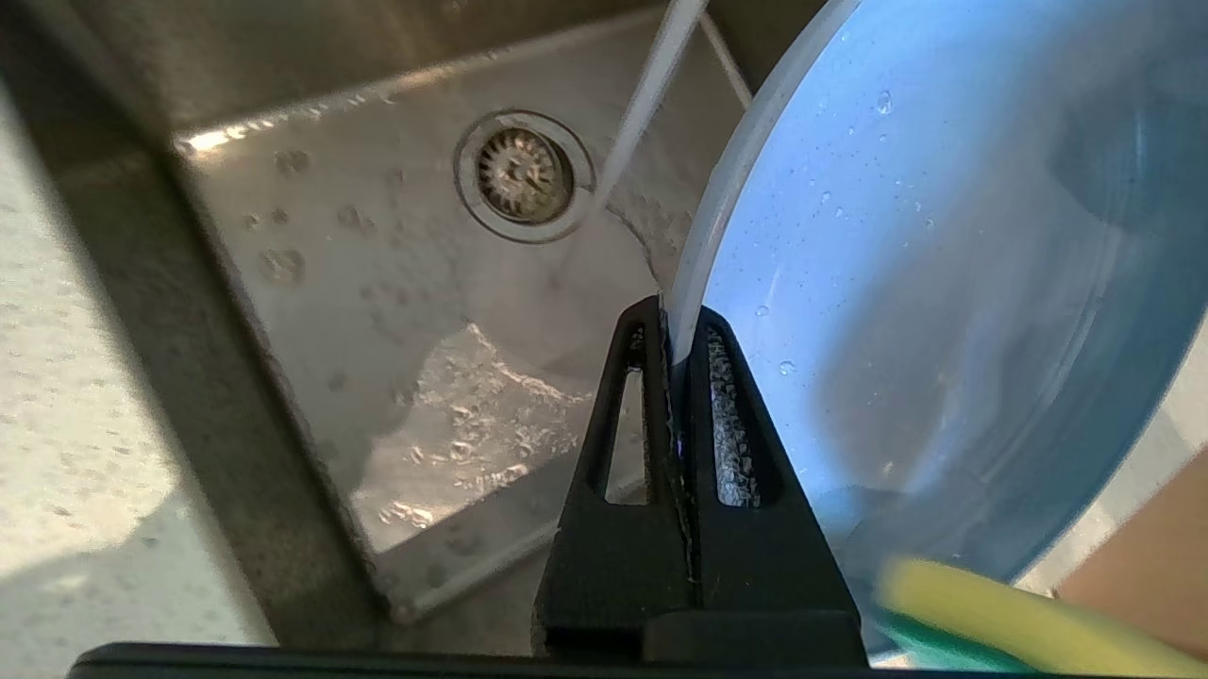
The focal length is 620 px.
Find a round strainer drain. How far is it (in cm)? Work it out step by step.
Pixel: (524, 176)
Opposite edges: (460, 144), (583, 205)
Size in pixels = sqrt((583 - 460)^2 + (205 - 144)^2) = 137 px
Actual size ≈ 11.3 cm
Distance = focal length * actual size / size in pixels = 620 * 11.3 / 137 = 51.1 cm
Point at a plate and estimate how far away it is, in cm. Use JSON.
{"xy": [944, 284], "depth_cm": 18.1}
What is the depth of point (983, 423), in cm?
20.4
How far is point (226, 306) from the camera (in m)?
0.408
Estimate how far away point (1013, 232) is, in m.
0.184
